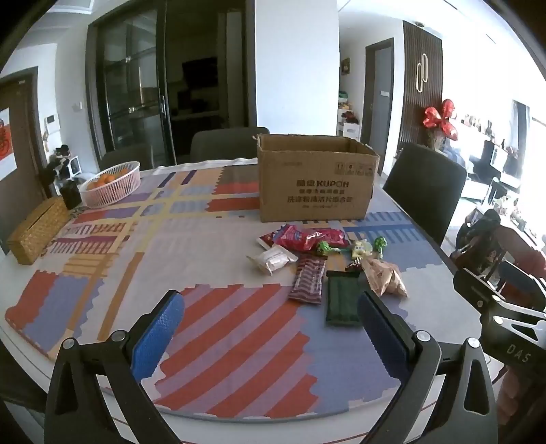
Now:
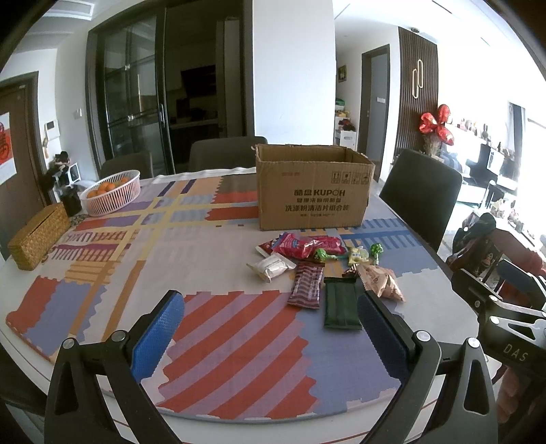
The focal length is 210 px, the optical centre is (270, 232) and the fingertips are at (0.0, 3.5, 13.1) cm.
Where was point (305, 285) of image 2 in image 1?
[307, 278]
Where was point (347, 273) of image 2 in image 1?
[350, 267]
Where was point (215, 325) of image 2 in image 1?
[214, 319]
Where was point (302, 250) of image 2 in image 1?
[304, 242]
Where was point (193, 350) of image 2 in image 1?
[191, 346]
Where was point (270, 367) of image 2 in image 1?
[270, 363]
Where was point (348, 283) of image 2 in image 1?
[352, 278]
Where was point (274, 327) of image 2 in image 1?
[275, 322]
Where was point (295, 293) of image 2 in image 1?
[296, 287]
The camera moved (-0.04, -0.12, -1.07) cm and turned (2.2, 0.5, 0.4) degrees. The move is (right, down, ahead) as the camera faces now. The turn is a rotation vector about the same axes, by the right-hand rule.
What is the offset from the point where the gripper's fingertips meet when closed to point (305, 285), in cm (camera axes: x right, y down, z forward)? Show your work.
In image 1: (307, 278)
Lens distortion: small
Without the rotation = (307, 278) rotated by (-2.2, -0.5, -0.4) degrees = (306, 286)
Parallax in x = 306 - 305 = 1 px, too small to triangulate
Estimated depth ≈ 30.4 cm
Right of the camera ≈ 5.3 cm
Down from the camera ≈ 7.9 cm
From the fingertips = (right, down, depth) - fingertips = (5.3, 7.9, 30.4) - (0.0, 3.5, 13.1) = (5.3, 4.4, 17.3) cm
Is that point where the fingertips would close? no
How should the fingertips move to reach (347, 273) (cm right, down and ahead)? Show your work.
In image 1: (350, 267)
Lens distortion: small
Without the rotation = (350, 267) rotated by (-2.2, -0.5, -0.4) degrees = (349, 275)
Parallax in x = 349 - 347 = 2 px, too small to triangulate
Estimated depth ≈ 31.8 cm
Right of the camera ≈ 12.4 cm
Down from the camera ≈ 6.7 cm
From the fingertips = (right, down, depth) - fingertips = (12.4, 6.7, 31.8) - (0.0, 3.5, 13.1) = (12.4, 3.2, 18.7) cm
Is that point where the fingertips would close? no
